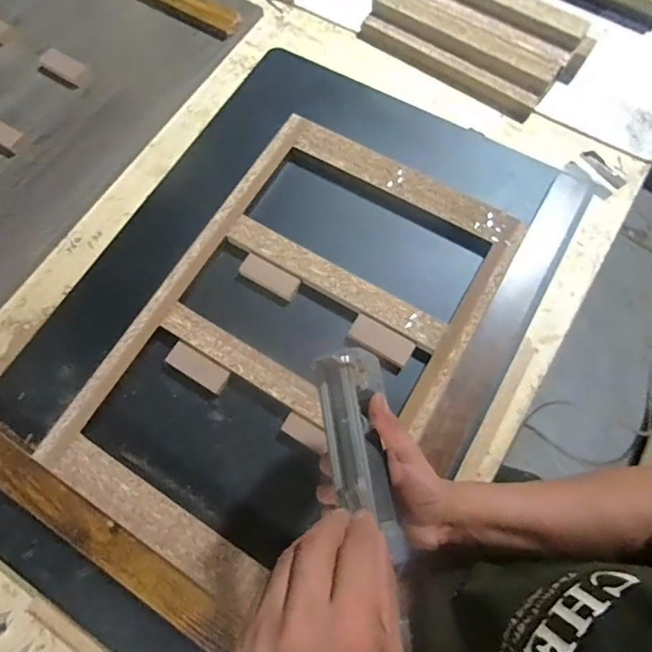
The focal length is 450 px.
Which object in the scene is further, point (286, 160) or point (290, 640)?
point (286, 160)

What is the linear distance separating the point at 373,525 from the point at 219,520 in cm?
31.7

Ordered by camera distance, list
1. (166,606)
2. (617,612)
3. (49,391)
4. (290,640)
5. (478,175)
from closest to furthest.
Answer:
(290,640) → (617,612) → (166,606) → (49,391) → (478,175)

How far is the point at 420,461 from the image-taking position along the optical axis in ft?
1.201

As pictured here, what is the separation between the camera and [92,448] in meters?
0.519

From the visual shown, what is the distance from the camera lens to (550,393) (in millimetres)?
1317

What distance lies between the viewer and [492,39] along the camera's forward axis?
674mm

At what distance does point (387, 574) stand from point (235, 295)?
0.416 m

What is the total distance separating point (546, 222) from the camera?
0.600 m

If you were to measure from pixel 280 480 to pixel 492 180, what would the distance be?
491 mm

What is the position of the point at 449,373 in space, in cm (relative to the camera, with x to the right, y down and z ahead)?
(14.6, 5.5, 52.8)

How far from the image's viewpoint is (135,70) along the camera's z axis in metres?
0.726

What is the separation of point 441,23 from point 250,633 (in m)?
0.815

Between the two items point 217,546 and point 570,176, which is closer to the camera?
point 217,546

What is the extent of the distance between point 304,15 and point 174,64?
24.1 centimetres

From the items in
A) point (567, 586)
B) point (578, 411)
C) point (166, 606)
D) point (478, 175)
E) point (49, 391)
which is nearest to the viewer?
point (567, 586)

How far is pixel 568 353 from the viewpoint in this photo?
1355 millimetres

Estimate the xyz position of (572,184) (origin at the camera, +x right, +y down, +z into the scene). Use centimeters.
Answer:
(34.5, -19.8, 62.0)

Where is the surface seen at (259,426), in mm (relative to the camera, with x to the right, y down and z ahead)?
(-82, 122, 547)

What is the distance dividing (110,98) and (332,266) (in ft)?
1.595

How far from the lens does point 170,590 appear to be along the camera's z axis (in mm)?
477

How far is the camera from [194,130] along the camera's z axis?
2.268ft

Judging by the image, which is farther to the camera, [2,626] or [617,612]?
[2,626]
